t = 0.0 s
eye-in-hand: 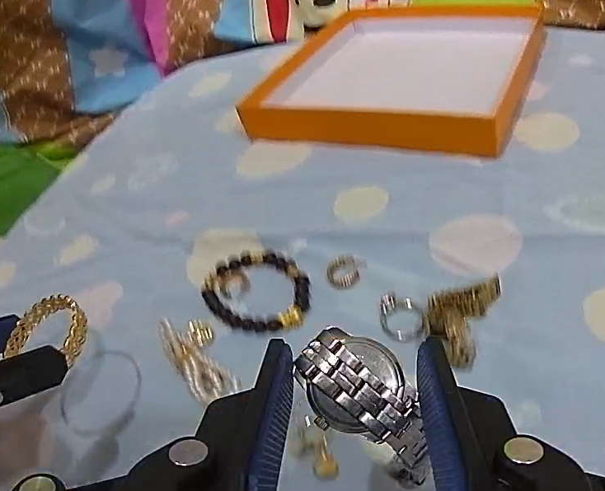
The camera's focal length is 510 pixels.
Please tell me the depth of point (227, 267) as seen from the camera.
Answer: 0.302 m
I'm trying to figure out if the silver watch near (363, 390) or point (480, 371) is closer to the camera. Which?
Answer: the silver watch near (363, 390)
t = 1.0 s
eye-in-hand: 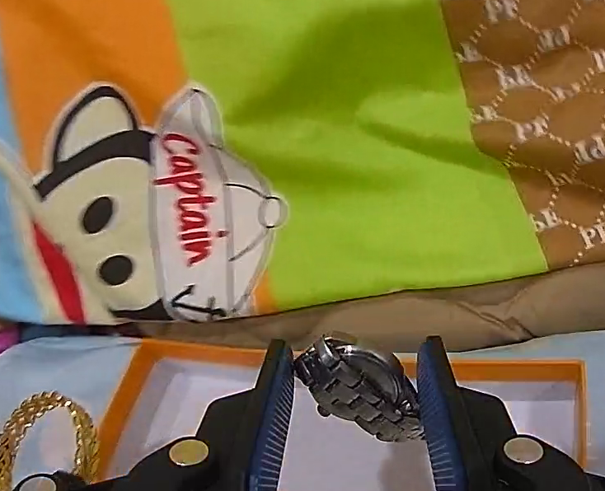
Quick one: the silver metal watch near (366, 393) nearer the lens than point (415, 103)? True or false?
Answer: true
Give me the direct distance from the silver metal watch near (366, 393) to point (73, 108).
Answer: 0.275 m
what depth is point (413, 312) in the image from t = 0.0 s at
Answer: 0.237 m
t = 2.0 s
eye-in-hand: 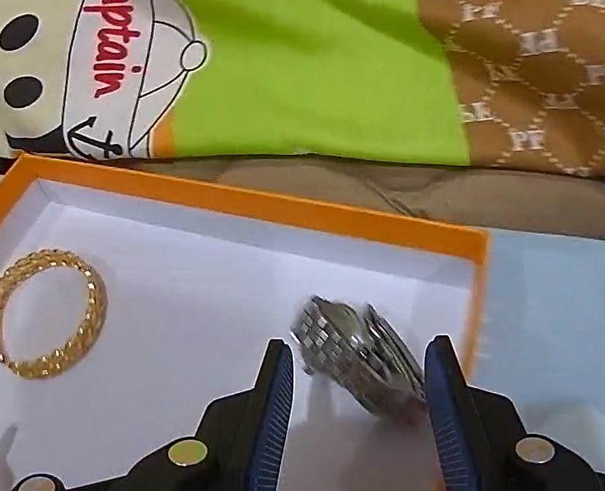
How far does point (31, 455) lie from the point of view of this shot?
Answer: 0.154 m
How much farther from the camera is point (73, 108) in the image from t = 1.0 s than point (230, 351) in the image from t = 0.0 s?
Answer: 0.042 m
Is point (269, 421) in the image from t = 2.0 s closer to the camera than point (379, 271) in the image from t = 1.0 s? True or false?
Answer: true
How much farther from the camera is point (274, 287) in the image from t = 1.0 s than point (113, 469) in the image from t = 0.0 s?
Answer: 0.068 m
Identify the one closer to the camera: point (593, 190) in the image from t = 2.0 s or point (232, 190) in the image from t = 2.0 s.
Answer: point (232, 190) in the image from t = 2.0 s
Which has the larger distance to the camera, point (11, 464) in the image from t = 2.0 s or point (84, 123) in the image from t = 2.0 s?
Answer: point (84, 123) in the image from t = 2.0 s
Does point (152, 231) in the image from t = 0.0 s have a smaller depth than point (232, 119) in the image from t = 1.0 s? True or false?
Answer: false
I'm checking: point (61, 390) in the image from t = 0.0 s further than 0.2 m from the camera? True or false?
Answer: true
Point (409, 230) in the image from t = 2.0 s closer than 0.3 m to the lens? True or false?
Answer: true
